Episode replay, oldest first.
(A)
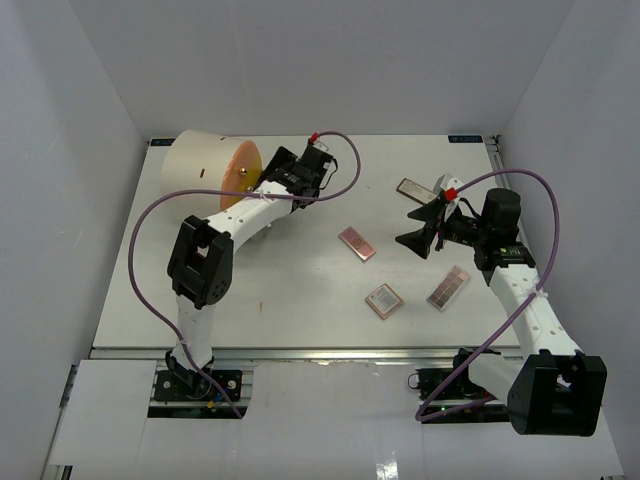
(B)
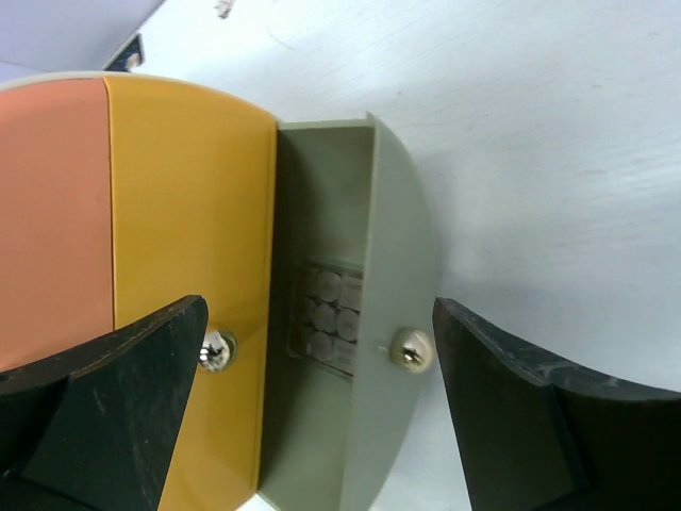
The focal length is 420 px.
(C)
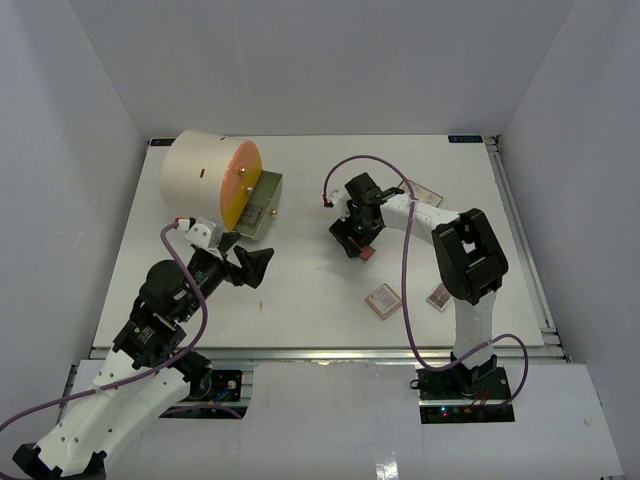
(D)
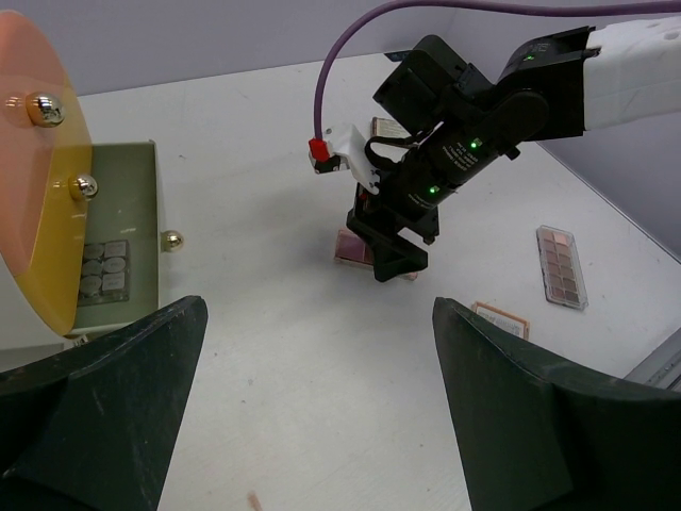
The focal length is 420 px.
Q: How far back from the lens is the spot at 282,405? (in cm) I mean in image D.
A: 39.7 centimeters or so.
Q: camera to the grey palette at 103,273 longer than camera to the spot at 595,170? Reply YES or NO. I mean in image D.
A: NO
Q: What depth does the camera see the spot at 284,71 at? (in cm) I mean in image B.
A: Roughly 33.1 centimeters from the viewpoint.
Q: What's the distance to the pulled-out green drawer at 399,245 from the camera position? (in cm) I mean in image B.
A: Close to 19.5 centimeters.
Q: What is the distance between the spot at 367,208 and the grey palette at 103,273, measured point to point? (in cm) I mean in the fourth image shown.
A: ~25.2 centimeters
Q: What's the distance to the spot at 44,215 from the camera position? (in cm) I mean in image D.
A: Approximately 26.7 centimeters.
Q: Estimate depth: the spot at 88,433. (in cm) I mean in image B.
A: That's 8.1 centimeters.
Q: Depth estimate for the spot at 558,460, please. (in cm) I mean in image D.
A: 6.7 centimeters or so.
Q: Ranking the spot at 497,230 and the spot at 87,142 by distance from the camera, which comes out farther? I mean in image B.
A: The spot at 497,230 is the farther one.
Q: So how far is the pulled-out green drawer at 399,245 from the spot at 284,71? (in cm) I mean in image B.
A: Best guess: 20.9 centimeters.
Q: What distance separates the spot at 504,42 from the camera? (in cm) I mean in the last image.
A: Its depth is about 81.5 centimeters.
